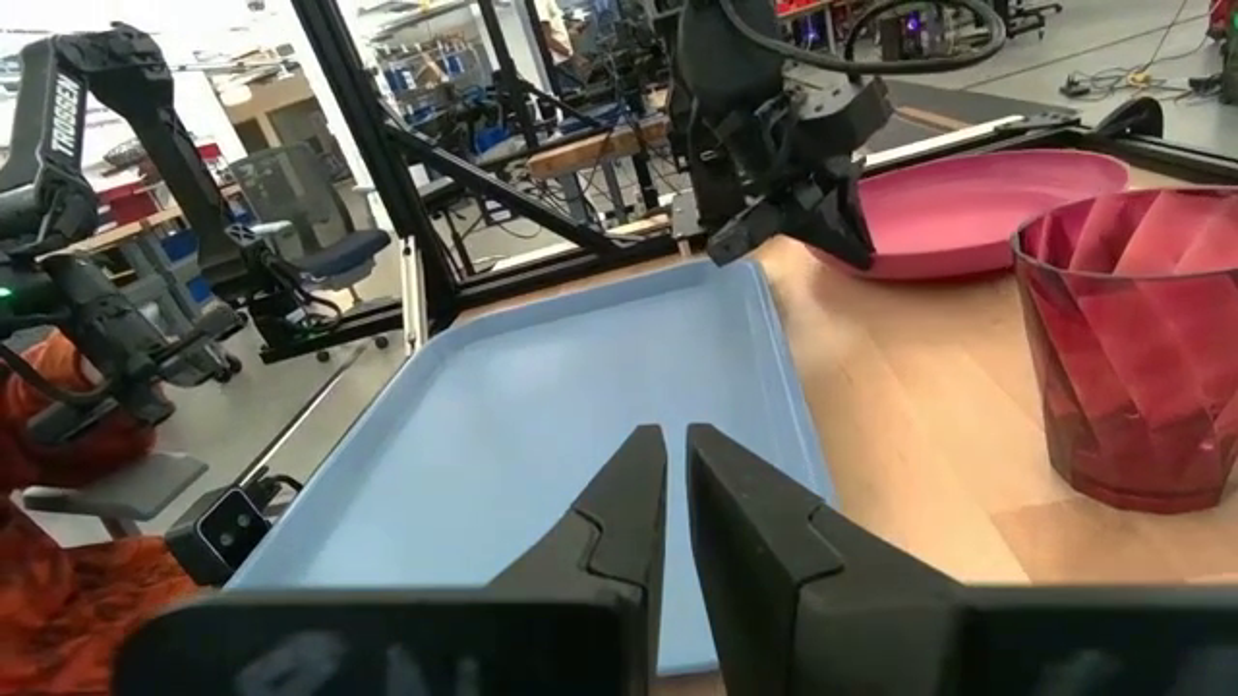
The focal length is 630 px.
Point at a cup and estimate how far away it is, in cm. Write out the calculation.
Location: (1128, 258)
Opposite edges: (1125, 192), (1125, 507)
Size in the image = 507 - 192 = 315 px
Physical size ≈ 13.4 cm
Distance = focal length × physical size / size in the image = 630 × 13.4 / 315 = 26.8 cm
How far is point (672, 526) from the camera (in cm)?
32.8
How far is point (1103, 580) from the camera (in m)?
0.25
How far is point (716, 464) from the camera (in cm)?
9.0
